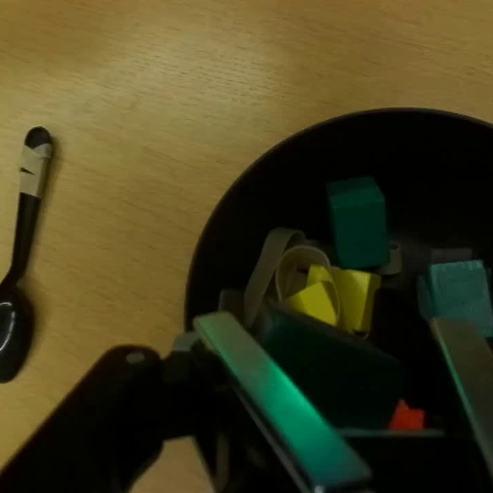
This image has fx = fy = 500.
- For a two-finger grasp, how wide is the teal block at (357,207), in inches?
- 0.9 in
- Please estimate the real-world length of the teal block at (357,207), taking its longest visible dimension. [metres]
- 0.043 m
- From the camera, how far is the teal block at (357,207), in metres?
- 0.228 m
